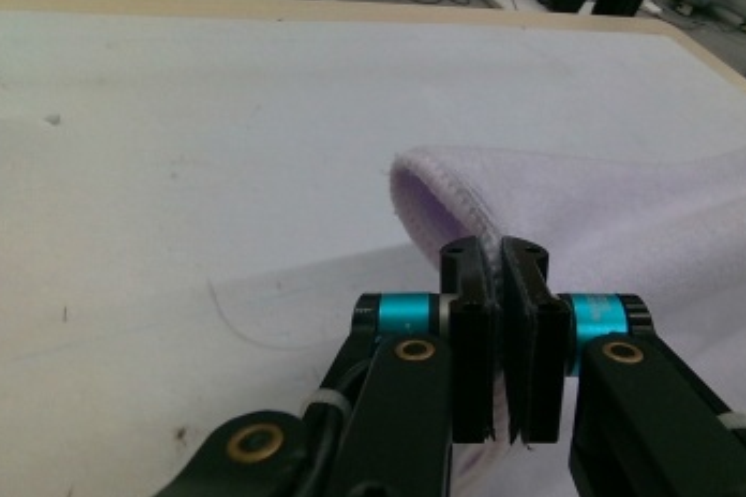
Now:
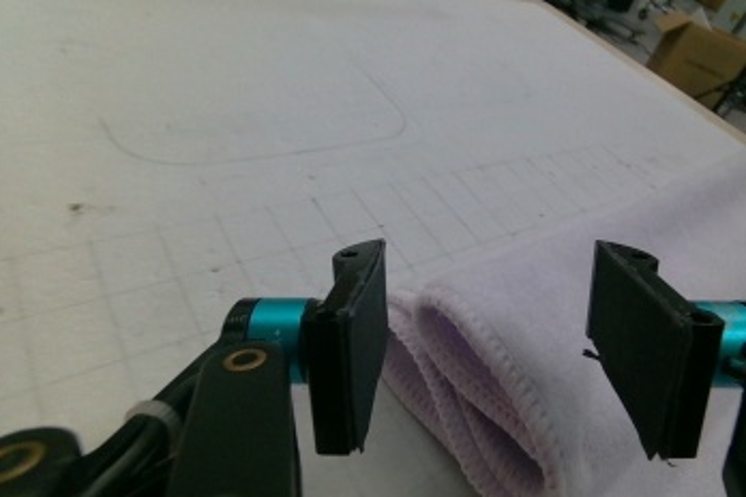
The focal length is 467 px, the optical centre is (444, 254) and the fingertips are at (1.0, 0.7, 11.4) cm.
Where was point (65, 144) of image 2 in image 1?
[171, 326]
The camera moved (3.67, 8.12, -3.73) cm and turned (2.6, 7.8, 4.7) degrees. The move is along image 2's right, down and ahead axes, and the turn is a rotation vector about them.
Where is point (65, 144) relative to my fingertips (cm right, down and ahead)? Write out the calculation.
Match in image 1: (171, 326)
Lens distortion: small
Corrected for the turn = (171, 326) rotated by (-2.6, -7.8, -4.7) degrees = (83, 383)
Parallax in y = 383 − 144 = 239 px
Pixels from centre = 383 − 254 = 129 px
Depth = (focal length × move down − pixels from centre × move ahead) ÷ parallax = (467 × 8.12 − 129 × (-3.73)) ÷ 239 = (3792.04 − (-481.17)) ÷ 239 = 4273.21 ÷ 239 = 17.9 cm
Right of the camera ≈ -14.7 cm
Down from the camera ≈ -4.3 cm
From the fingertips = (right, down, depth) − fingertips = (-14.7, -4.3, 17.9) − (1.0, 0.7, 11.4) = (-15.7, -5.0, 6.5) cm
Between the fingers? no
